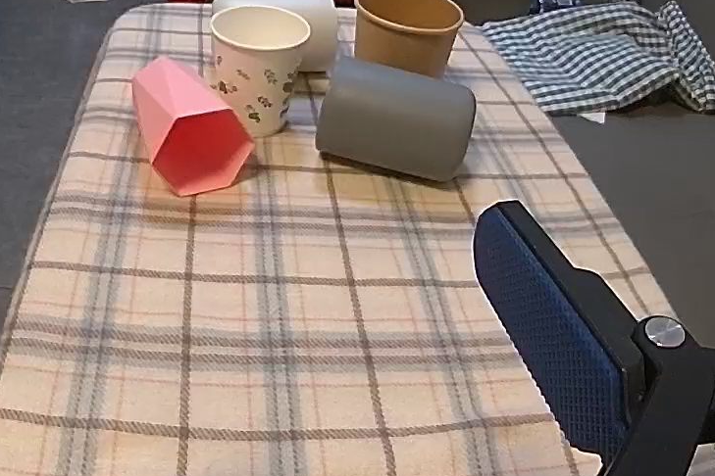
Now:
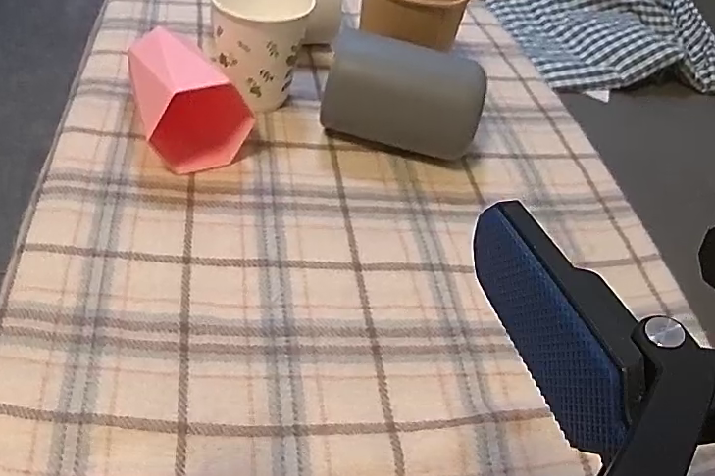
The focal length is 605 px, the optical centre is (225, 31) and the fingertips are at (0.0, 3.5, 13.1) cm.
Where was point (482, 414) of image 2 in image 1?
[472, 420]
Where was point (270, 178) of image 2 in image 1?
[268, 200]
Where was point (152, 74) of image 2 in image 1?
[155, 101]
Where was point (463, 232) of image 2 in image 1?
[455, 248]
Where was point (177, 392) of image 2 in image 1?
[179, 399]
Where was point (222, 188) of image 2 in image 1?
[222, 209]
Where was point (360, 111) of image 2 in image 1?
[354, 135]
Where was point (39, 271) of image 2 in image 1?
[48, 287]
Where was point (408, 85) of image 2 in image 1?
[400, 110]
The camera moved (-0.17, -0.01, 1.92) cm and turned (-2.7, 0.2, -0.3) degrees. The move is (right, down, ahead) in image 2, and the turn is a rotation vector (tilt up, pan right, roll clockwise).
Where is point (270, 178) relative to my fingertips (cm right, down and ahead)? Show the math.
In image 1: (268, 200)
Lens distortion: small
Without the rotation = (268, 200) rotated by (2.7, -0.2, 0.3) degrees = (265, 170)
Shift in y = 170 - 178 = -8 px, too small to triangulate
Depth ≈ 37.6 cm
Right of the camera ≈ 2.9 cm
Down from the camera ≈ 9.4 cm
From the fingertips = (right, down, depth) - fingertips = (2.9, 9.4, 37.6) - (0.0, 3.5, 13.1) = (2.9, 5.9, 24.5) cm
Would closing now pinch that exact spot? no
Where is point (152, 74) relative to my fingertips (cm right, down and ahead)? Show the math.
In image 1: (155, 101)
Lens distortion: small
Without the rotation = (155, 101) rotated by (2.7, -0.2, 0.3) degrees = (153, 72)
Shift in y = 72 - 74 = -2 px, too small to triangulate
Depth ≈ 38.2 cm
Right of the camera = (x - centre x) * depth / focal length = (152 - 225) * 38.2 / 605 = -4.6 cm
Down from the camera = (y - centre y) * depth / focal length = (74 - 31) * 38.2 / 605 = 2.7 cm
From the fingertips = (right, down, depth) - fingertips = (-4.6, 2.7, 38.2) - (0.0, 3.5, 13.1) = (-4.6, -0.8, 25.1) cm
Would closing now pinch that exact spot? no
